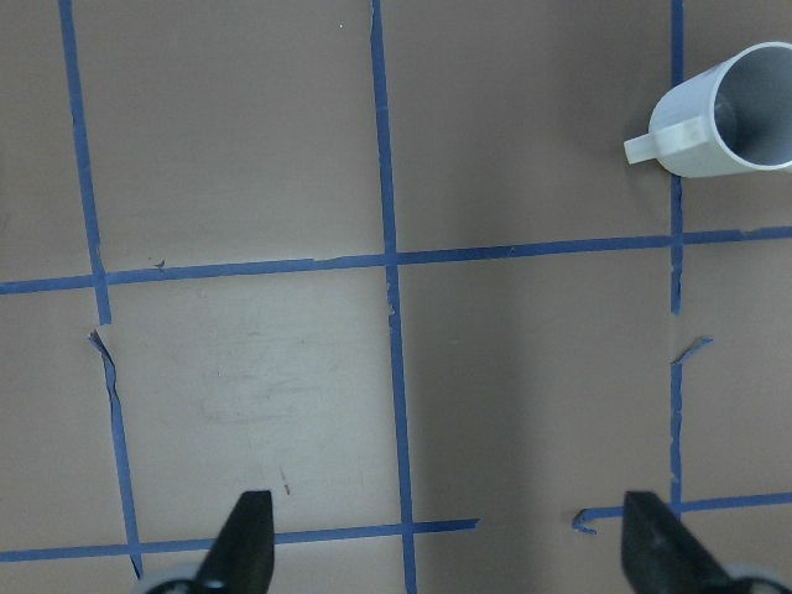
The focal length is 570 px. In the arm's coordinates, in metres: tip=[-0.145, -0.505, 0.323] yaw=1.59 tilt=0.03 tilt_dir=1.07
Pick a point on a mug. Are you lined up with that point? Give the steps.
Mug: pixel (731, 111)
Where the gripper would land: (405, 321)
Error right in the image ≈ 0.262 m
Error up in the image ≈ 0.169 m
Image right, in the arm's axes = (cos(yaw), sin(yaw)) = (cos(1.59), sin(1.59)) = (-0.019, 1.000)
Image up, in the arm's axes = (-sin(yaw), cos(yaw)) = (-1.000, -0.019)
Move = error right · image right + error up · image up = 0.262 · (-0.019, 1.000) + 0.169 · (-1.000, -0.019) = (-0.174, 0.259) m
New position = tip + move = (-0.145, -0.505) + (-0.174, 0.259) = (-0.319, -0.246) m
Length of the move = √((-0.174)² + 0.259²) = 0.312 m
Lined up (within 0.02 m)? 0.312 ≥ 0.02, so no
